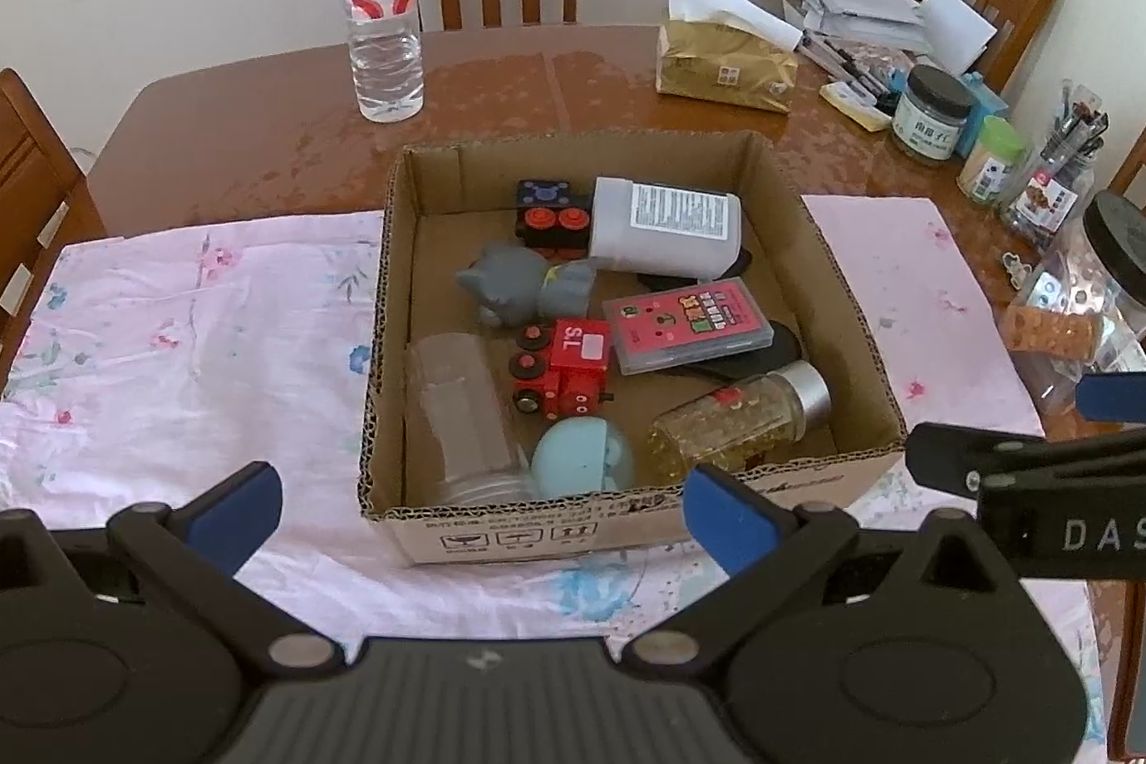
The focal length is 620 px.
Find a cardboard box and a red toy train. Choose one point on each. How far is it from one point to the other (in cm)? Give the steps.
Cardboard box: pixel (450, 196), depth ≈ 41.5 cm
Red toy train: pixel (557, 372), depth ≈ 30.1 cm
Offset in the image plane ≈ 12.4 cm
Depth offset = 41.5 - 30.1 = 11.4 cm
Straight-line distance = sqrt(offset in the image plane^2 + depth offset^2) = sqrt(12.4^2 + 11.4^2) = 16.8 cm
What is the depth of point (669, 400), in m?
0.33
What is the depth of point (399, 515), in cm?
23.3
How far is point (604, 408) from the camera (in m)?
0.33
